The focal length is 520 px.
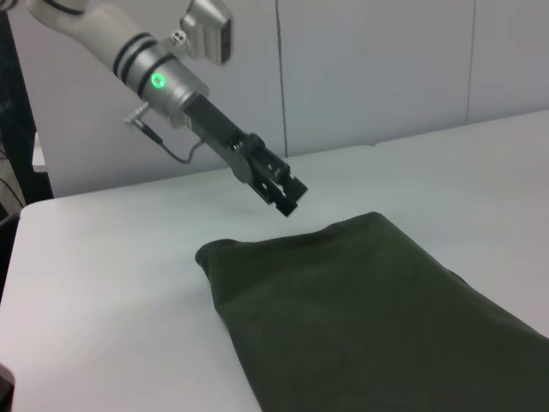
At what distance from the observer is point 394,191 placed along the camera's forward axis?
2.413ft

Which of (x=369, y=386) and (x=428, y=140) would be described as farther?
(x=428, y=140)

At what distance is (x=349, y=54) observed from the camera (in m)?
0.91

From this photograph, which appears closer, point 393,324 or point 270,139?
point 393,324

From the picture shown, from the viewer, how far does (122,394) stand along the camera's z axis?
39.9 cm

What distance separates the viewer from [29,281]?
1.901ft

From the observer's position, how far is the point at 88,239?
2.194 feet

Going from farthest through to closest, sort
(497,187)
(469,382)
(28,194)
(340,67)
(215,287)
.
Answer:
(28,194)
(340,67)
(497,187)
(215,287)
(469,382)

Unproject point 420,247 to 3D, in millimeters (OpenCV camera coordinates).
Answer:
(155, 43, 571)

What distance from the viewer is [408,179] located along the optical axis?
0.78 meters

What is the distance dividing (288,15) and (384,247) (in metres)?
0.46

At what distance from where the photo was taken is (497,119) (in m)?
1.05

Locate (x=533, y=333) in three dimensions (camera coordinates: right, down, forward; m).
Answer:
(0.204, 0.101, 0.423)

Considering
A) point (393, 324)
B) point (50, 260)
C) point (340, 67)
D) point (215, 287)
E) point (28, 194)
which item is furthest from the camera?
point (28, 194)

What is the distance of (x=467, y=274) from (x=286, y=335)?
7.73 inches

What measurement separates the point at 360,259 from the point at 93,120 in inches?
19.65

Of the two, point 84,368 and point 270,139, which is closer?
point 84,368

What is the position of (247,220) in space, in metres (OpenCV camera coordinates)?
(-0.042, 0.016, 0.683)

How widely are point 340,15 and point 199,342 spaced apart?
0.63m

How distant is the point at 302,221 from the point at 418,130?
1.500ft

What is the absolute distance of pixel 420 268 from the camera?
53.0 cm

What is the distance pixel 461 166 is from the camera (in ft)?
2.66

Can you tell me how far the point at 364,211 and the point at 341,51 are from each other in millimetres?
352
